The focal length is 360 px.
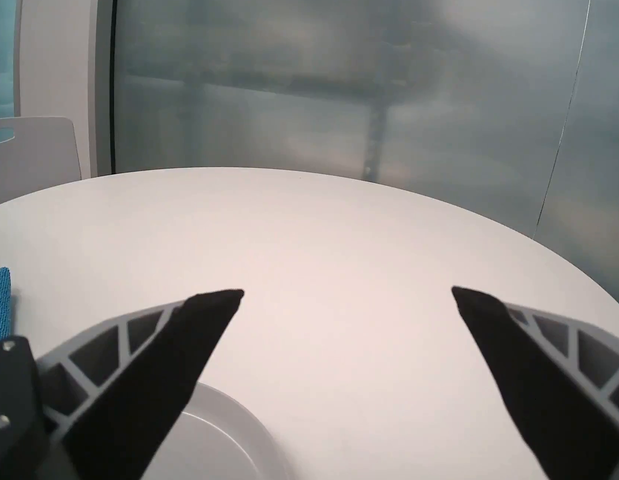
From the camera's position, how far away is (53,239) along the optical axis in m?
0.446

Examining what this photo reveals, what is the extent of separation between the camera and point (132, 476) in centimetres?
7.2

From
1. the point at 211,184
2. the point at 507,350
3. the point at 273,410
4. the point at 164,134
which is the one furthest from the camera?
the point at 164,134

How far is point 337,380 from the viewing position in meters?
0.286

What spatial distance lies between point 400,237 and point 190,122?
85.0 cm

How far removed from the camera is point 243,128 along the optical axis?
3.477ft

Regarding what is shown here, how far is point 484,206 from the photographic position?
2.818 ft

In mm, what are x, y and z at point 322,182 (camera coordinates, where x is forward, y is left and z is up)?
(823, -27, 132)

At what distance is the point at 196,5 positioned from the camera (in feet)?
3.185

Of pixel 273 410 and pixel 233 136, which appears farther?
pixel 233 136

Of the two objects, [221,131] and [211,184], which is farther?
[221,131]

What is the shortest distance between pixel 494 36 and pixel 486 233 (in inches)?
18.39

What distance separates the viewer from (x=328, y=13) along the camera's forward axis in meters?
0.843

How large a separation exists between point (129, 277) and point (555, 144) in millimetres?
873

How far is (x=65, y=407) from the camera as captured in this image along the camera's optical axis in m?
0.068

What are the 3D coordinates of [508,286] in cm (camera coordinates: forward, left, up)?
(44.4, -25.6, -6.4)

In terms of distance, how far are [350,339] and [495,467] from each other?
0.157m
